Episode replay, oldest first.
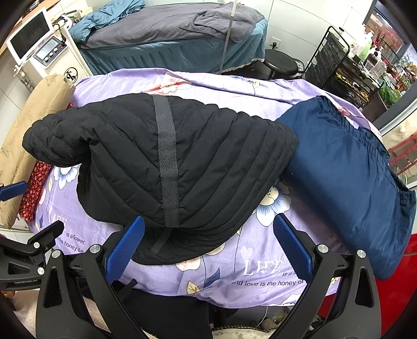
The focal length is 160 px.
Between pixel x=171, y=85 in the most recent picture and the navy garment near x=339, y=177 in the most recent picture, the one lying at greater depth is pixel x=171, y=85 in the most recent picture.
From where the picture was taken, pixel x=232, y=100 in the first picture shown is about 18.3 inches away.
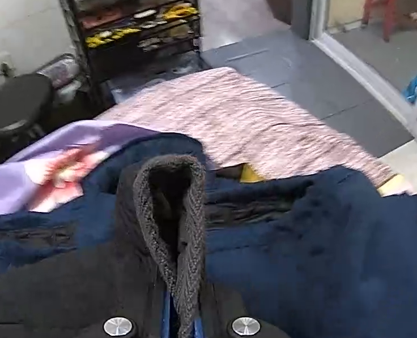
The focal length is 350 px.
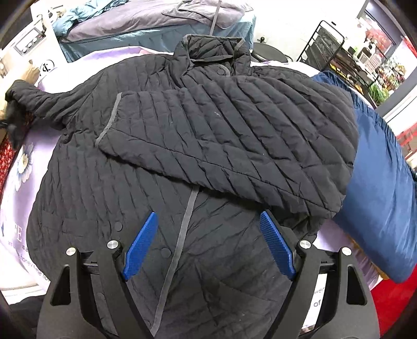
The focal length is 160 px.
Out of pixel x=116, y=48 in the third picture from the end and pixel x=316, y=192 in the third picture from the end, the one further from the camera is pixel x=116, y=48 in the third picture from the end.
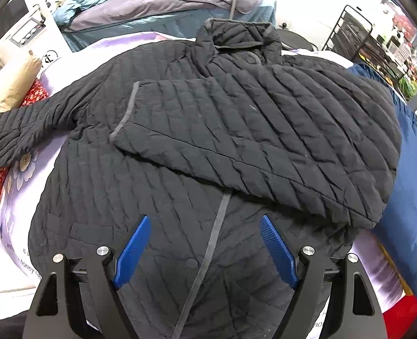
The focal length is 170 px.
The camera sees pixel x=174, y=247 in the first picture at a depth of 11.8 inches.
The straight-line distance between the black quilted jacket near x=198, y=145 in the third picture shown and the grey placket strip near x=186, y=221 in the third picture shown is 4.2 inches.
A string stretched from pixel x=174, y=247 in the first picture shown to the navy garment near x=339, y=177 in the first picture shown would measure 14.5 inches.
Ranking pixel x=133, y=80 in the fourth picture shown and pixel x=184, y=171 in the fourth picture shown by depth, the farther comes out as pixel x=133, y=80 in the fourth picture shown.
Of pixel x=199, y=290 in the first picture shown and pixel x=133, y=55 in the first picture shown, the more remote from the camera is pixel x=133, y=55 in the first picture shown.
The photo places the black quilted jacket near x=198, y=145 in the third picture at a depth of 8.8 inches.
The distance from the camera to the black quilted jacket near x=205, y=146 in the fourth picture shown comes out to 8.5 inches.
